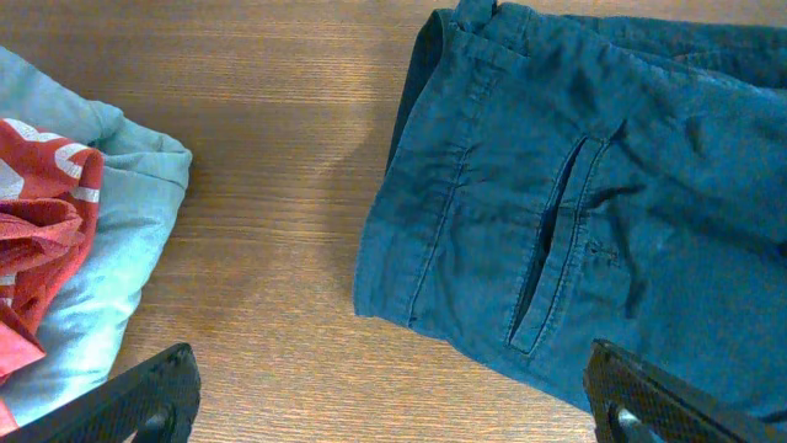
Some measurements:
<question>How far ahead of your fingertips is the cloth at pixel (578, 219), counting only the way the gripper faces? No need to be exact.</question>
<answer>13 centimetres</answer>
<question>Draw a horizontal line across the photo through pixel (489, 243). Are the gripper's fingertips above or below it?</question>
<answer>below</answer>
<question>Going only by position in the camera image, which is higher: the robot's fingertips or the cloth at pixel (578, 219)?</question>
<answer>the cloth at pixel (578, 219)</answer>
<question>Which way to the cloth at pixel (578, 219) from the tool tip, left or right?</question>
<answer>right</answer>
